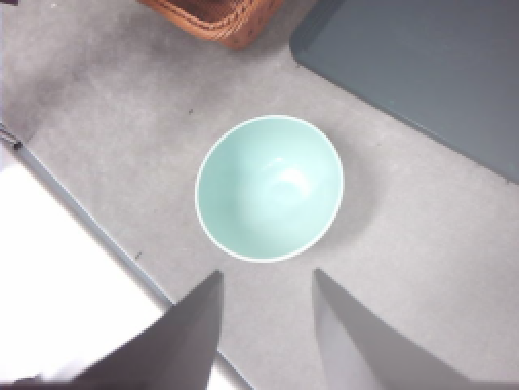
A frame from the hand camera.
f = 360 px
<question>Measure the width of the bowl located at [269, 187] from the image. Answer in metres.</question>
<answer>0.122 metres</answer>
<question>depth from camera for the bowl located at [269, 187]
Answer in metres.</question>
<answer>0.341 metres</answer>
